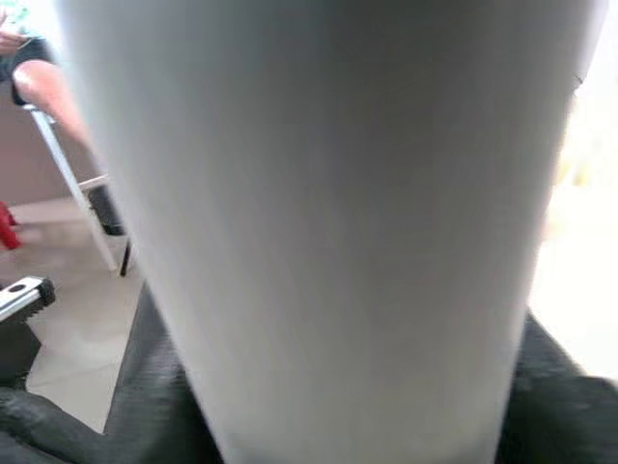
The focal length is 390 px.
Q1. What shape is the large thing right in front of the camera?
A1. Tapered, narrower toward the bottom of the photo.

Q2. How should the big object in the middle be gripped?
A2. Gently, around its sides.

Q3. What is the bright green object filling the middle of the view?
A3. It's grey, not green.

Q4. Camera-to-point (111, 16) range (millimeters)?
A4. 39

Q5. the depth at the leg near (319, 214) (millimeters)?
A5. 45

